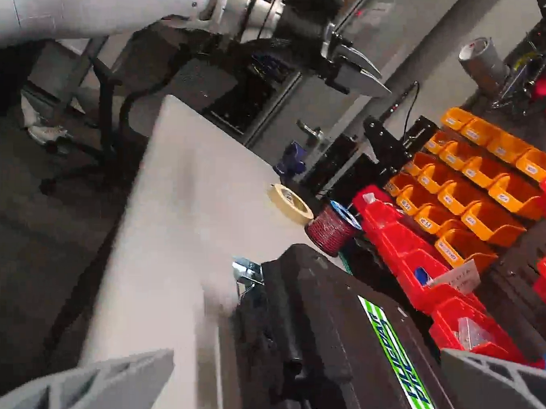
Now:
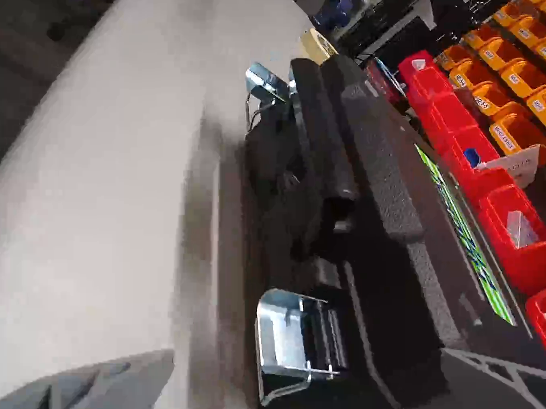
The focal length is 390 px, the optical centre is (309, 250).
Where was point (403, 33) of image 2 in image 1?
[353, 169]
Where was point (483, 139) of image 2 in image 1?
[428, 257]
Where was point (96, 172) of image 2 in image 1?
hidden
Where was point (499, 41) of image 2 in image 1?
[432, 166]
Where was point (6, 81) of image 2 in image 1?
[3, 236]
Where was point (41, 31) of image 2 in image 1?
[32, 187]
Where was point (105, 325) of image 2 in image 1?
out of view
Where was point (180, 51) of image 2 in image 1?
[177, 241]
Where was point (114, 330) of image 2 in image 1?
out of view
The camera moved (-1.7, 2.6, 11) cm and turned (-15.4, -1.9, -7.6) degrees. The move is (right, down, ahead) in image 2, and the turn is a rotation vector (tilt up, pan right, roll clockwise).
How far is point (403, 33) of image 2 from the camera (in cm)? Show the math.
Match in image 1: (353, 169)
Lens distortion: too large to triangulate
Depth ~ 90.0 cm
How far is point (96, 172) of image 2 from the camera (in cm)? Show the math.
Match in image 1: hidden, so can't triangulate
Depth ~ 19.9 cm
